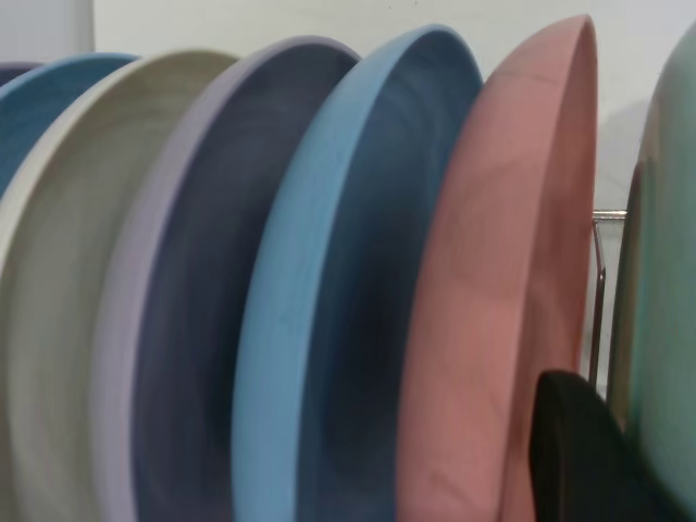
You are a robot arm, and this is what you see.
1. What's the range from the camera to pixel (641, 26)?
26.9 centimeters
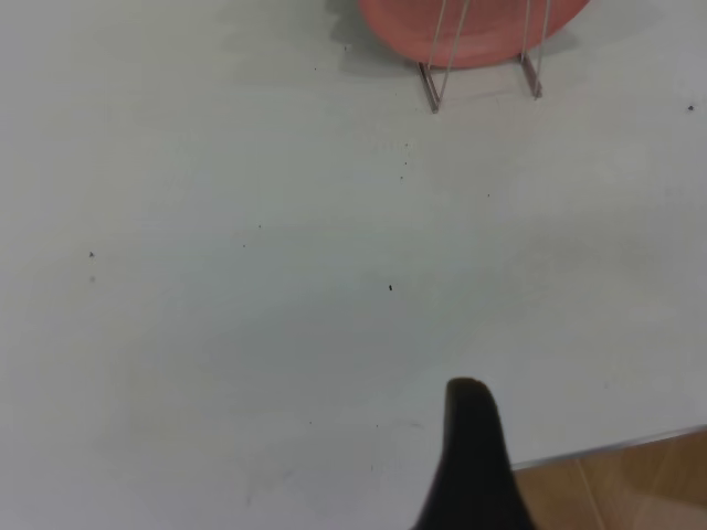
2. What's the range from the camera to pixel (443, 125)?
50.1 centimeters
